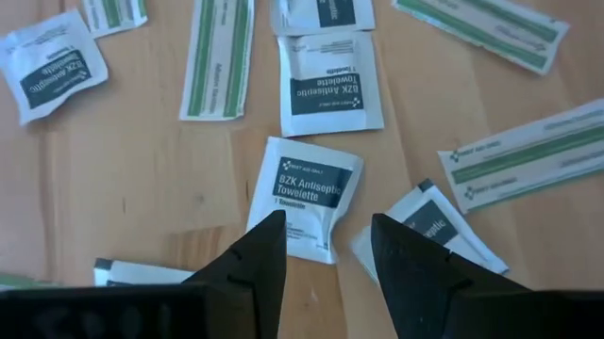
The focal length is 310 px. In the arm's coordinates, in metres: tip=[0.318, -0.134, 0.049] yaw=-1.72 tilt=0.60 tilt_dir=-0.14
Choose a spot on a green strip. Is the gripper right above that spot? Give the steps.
Green strip: pixel (588, 137)
Where the gripper would land: (326, 231)
Gap right in the picture ≈ 0.134 m
Gap up in the picture ≈ 0.046 m
Picture right, in the arm's axes = (cos(yaw), sin(yaw)) = (cos(-1.72), sin(-1.72)) = (-0.149, -0.989)
Picture up, in the arm's axes = (-sin(yaw), cos(yaw)) = (0.989, -0.149)
Move = gap right × picture right + gap up × picture up = 0.134 × (-0.149, -0.989) + 0.046 × (0.989, -0.149) = (0.026, -0.139) m
Target = tip + move = (0.318, -0.134) + (0.026, -0.139) = (0.344, -0.273) m
Distance to move = √(0.026² + (-0.139)²) = 0.141 m
Lined up (within 0.02 m)? 0.141 ≥ 0.02, so no
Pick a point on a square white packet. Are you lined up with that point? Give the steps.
Square white packet: pixel (330, 86)
Where the gripper would land: (326, 231)
Gap right in the picture ≈ 0.004 m
Gap up in the picture ≈ 0.075 m
Picture right, in the arm's axes = (cos(yaw), sin(yaw)) = (cos(-1.72), sin(-1.72)) = (-0.149, -0.989)
Picture up, in the arm's axes = (-sin(yaw), cos(yaw)) = (0.989, -0.149)
Move = gap right × picture right + gap up × picture up = 0.004 × (-0.149, -0.989) + 0.075 × (0.989, -0.149) = (0.074, -0.015) m
Target = tip + move = (0.318, -0.134) + (0.074, -0.015) = (0.392, -0.149) m
Distance to move = √(0.074² + (-0.015)²) = 0.076 m
Lined up (within 0.02 m)? 0.076 ≥ 0.02, so no
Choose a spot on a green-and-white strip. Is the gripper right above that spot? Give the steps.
Green-and-white strip: pixel (214, 90)
Where the gripper would land: (326, 231)
Gap right in the picture ≈ -0.059 m
Gap up in the picture ≈ 0.074 m
Picture right, in the arm's axes = (cos(yaw), sin(yaw)) = (cos(-1.72), sin(-1.72)) = (-0.149, -0.989)
Picture up, in the arm's axes = (-sin(yaw), cos(yaw)) = (0.989, -0.149)
Move = gap right × picture right + gap up × picture up = -0.059 × (-0.149, -0.989) + 0.074 × (0.989, -0.149) = (0.082, 0.047) m
Target = tip + move = (0.318, -0.134) + (0.082, 0.047) = (0.400, -0.087) m
Distance to move = √(0.082² + 0.047²) = 0.095 m
Lined up (within 0.02 m)? 0.095 ≥ 0.02, so no
